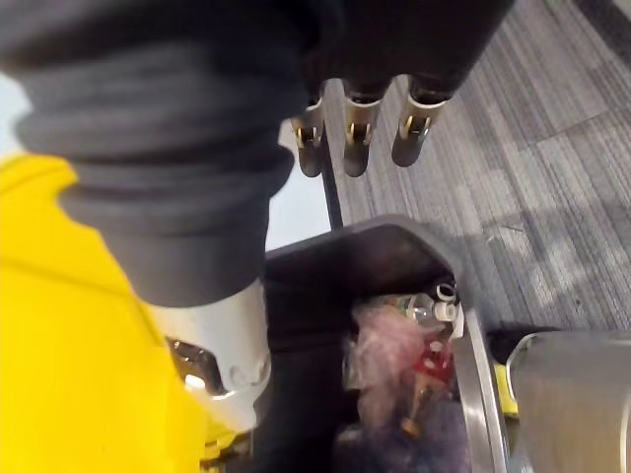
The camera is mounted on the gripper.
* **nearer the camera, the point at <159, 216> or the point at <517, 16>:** The point at <159, 216>.
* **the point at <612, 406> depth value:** 0.15 m.
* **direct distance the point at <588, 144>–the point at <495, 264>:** 0.25 m.
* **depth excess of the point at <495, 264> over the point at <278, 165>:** 0.49 m.
